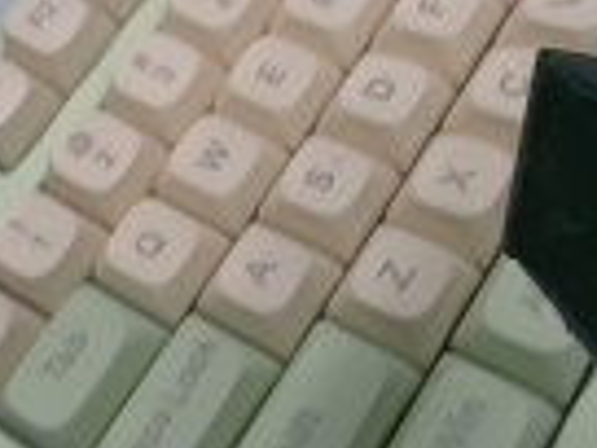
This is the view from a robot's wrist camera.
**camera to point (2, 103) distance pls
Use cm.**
17.1 centimetres

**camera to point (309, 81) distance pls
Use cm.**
16.8 centimetres

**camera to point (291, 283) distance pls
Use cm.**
15.1 centimetres

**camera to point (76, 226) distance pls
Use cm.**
16.0 centimetres

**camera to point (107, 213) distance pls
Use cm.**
16.4 centimetres

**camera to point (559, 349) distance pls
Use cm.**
14.1 centimetres

